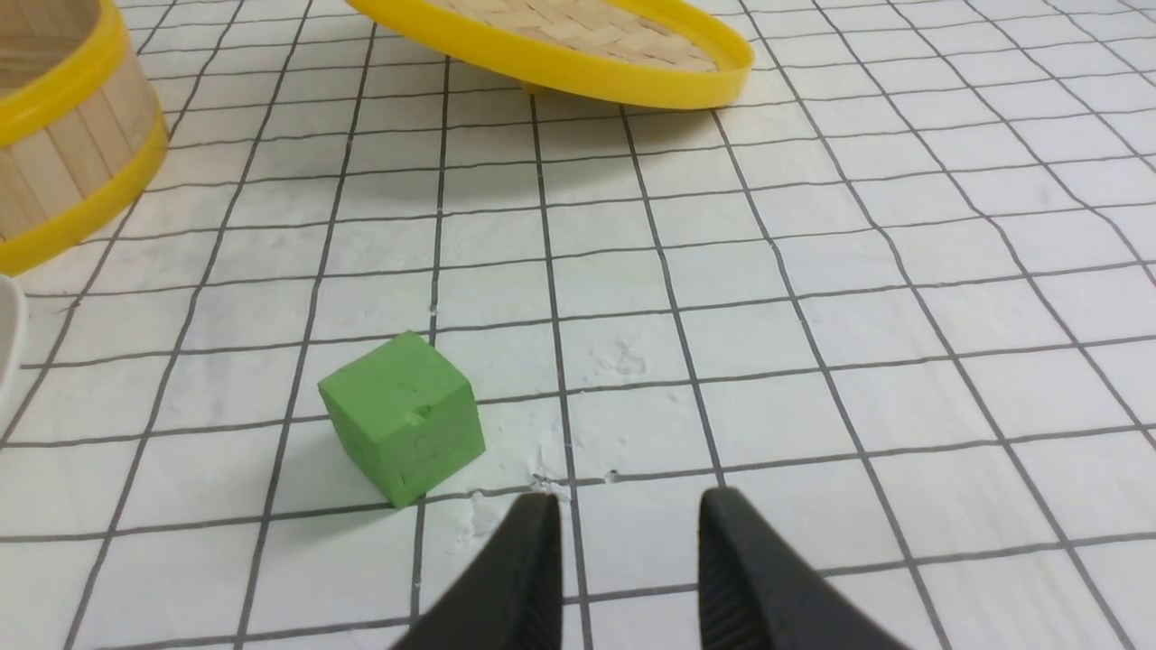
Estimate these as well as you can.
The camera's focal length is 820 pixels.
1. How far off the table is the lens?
211mm.
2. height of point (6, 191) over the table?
35mm.
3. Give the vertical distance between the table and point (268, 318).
0mm.
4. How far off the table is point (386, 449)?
28mm.
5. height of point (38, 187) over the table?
30mm.
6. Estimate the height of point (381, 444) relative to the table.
31mm.
